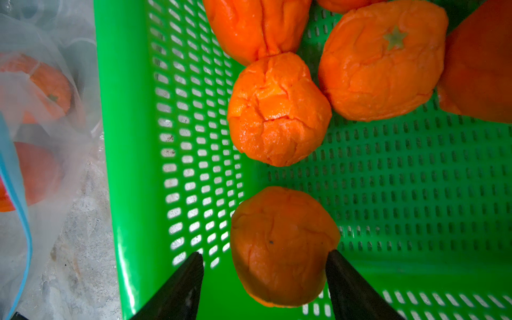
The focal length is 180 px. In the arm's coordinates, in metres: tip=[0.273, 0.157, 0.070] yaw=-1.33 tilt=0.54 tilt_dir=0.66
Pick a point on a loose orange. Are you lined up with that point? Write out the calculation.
Loose orange: pixel (279, 243)
Spot straight below the gripper: (261, 260)
Gap right in the picture ≈ 0.010 m
Gap up in the picture ≈ 0.010 m
Picture right, in the arm's axes = (cos(yaw), sin(yaw)) = (cos(-1.33), sin(-1.33)) = (0.238, -0.971)
Picture up, in the arm's axes = (-sin(yaw), cos(yaw)) = (0.971, 0.238)
Move = gap right × picture right + gap up × picture up = 0.010 × (0.238, -0.971) + 0.010 × (0.971, 0.238) = (0.012, -0.007) m
Target = tip + move = (0.273, 0.157) + (0.012, -0.007) = (0.285, 0.150) m
Length of the move = √(0.012² + (-0.007)²) = 0.014 m
Lined up (within 0.02 m)? 0.014 < 0.02, so yes
